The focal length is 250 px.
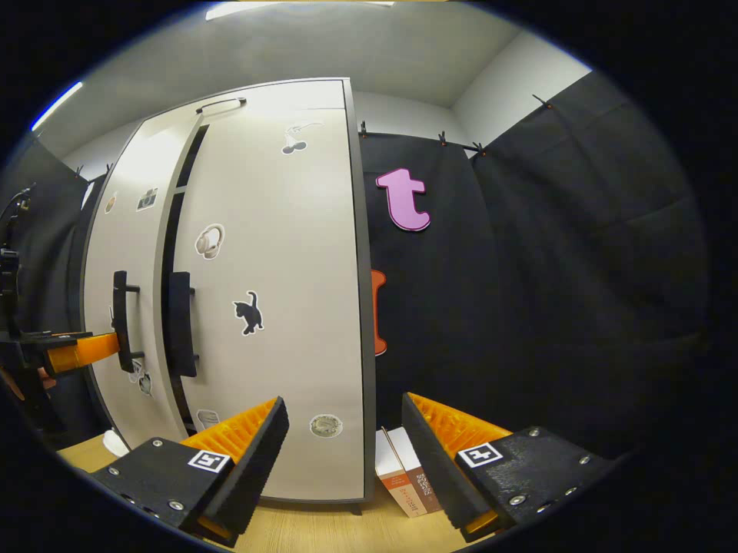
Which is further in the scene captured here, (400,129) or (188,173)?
(400,129)

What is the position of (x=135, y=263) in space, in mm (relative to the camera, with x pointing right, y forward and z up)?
(-331, 232, 25)

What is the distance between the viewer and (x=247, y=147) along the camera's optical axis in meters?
0.30

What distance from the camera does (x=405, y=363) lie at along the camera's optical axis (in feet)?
2.38

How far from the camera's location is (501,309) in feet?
2.55

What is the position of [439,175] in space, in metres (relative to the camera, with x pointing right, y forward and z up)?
(0.295, 0.893, 0.462)

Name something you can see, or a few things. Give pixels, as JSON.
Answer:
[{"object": "wooden floor", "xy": [315, 530]}]

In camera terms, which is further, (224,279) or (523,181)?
(523,181)

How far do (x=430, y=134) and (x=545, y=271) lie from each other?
53.13 inches

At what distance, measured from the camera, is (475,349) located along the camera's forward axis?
742mm

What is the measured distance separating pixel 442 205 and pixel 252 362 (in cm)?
84.3

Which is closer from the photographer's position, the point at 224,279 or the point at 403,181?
the point at 224,279

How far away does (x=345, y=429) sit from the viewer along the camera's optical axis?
0.883ft

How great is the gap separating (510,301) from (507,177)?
55.7 centimetres

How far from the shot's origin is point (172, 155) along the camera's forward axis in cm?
27.6

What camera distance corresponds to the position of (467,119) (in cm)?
146.9

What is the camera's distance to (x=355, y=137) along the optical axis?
13.06 inches

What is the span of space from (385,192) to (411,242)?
0.774 ft
